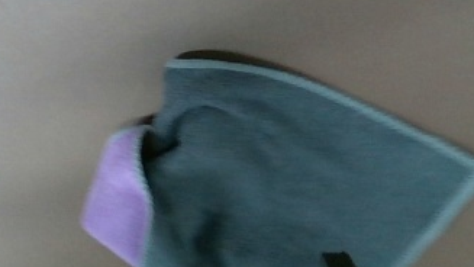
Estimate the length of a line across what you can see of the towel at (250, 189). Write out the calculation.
Physical size ≈ 19.5 cm
Opposite edges: (120, 130), (412, 262)
Apparent size = √((412 - 120)² + (262 - 130)²) = 320 px
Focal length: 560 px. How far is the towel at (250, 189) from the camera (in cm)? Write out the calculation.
Depth = focal length · physical size / apparent size = 560 · 19.5 / 320 = 34.1 cm
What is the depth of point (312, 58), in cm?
30.9
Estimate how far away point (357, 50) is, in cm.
29.7
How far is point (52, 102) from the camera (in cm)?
40.2
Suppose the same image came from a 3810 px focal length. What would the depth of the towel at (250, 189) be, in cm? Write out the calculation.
Depth = focal length · physical size / apparent size = 3810 · 19.5 / 320 = 232.2 cm
